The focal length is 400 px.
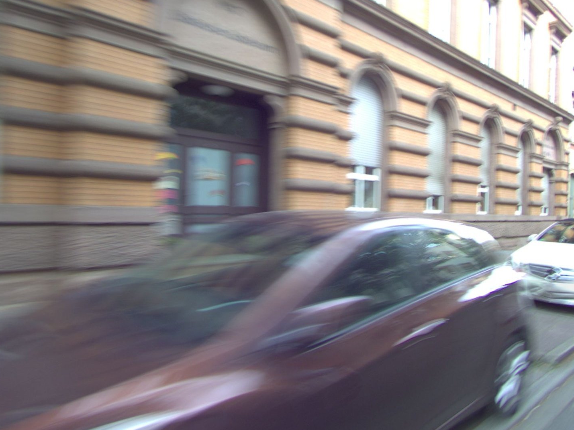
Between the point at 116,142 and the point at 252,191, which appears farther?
the point at 252,191

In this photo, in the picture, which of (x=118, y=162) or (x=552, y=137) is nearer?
(x=118, y=162)

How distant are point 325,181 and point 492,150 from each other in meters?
9.20

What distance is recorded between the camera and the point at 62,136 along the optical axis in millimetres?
5275

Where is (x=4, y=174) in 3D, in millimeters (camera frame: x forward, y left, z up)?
(4869, 3444, 480)

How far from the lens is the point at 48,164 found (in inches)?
200

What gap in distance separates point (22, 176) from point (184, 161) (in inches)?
101

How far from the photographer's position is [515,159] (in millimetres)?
14788

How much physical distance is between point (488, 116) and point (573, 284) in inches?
367

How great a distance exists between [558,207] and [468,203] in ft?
30.5

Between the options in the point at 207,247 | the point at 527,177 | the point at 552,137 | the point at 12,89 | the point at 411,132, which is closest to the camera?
the point at 207,247

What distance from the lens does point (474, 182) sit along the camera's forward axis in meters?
12.7

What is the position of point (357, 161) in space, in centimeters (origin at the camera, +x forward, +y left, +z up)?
(957, -169, 123)

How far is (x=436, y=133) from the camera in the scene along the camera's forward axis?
11866 millimetres

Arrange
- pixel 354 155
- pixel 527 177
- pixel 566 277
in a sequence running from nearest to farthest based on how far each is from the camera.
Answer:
pixel 566 277, pixel 354 155, pixel 527 177

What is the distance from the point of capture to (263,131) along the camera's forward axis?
807 cm

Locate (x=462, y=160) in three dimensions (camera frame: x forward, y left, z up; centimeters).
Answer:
(1215, -534, 161)

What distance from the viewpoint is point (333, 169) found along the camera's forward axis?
28.3ft

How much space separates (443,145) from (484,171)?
2799mm

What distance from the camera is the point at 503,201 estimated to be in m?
14.2

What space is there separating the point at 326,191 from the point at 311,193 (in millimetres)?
385

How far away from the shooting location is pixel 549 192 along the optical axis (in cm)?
1861

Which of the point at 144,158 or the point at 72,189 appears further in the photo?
the point at 144,158
